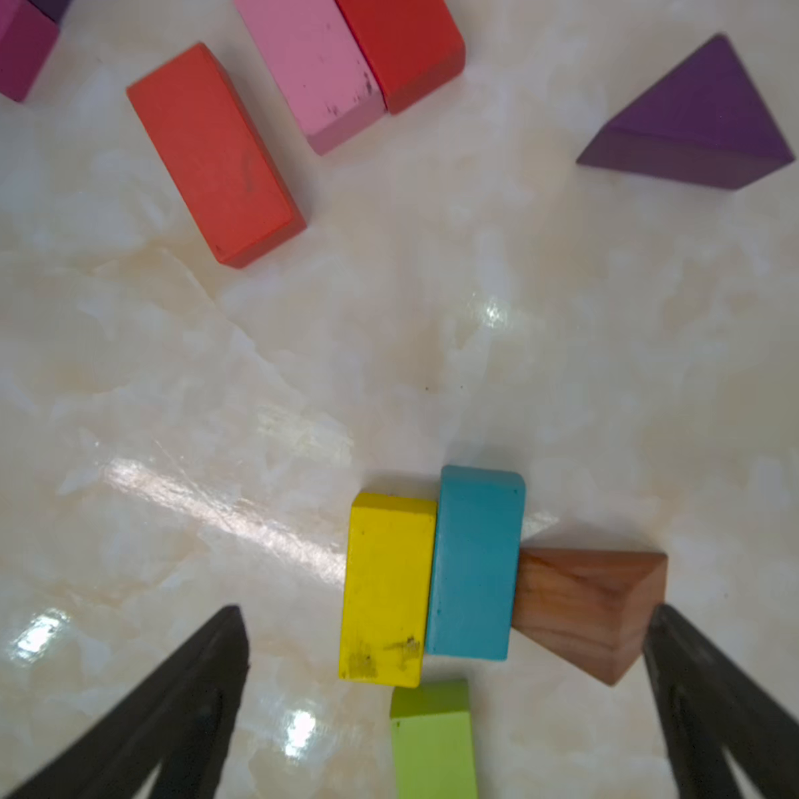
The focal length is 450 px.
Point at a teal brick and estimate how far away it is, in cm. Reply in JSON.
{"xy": [475, 560], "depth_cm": 16.0}
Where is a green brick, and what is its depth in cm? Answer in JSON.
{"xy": [433, 741], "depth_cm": 16.5}
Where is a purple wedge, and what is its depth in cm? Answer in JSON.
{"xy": [700, 118], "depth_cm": 13.4}
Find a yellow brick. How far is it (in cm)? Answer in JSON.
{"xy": [388, 589], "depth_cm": 16.1}
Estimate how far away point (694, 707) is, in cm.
7.7
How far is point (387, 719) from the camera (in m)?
0.181
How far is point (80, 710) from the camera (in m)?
0.180
